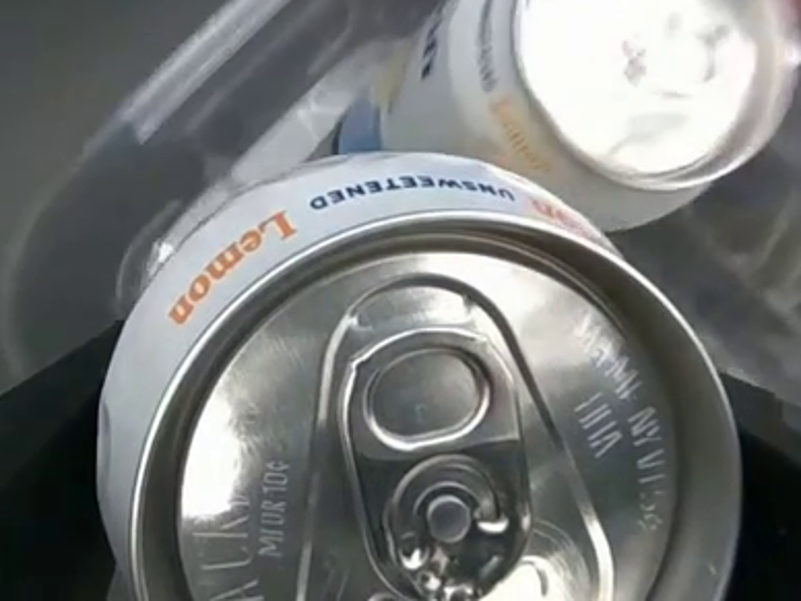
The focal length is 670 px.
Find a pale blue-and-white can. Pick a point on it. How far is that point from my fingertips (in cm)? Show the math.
Where the fingertips would meet: pixel (365, 353), depth ≈ 11.0 cm
Pale blue-and-white can: pixel (422, 416), depth ≈ 7.0 cm
Forward = object depth - fingertip depth = 7.0 - 11.0 = -4.0 cm
Right of the fingertips ≈ 0.2 cm
Down from the fingertips ≈ 0.0 cm
Distance = √(forward² + right² + down²) = √((-4.0)² + 0.2² + 0.0²) = 4.0 cm
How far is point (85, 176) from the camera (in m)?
0.224
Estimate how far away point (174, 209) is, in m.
0.228
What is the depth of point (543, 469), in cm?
7.1
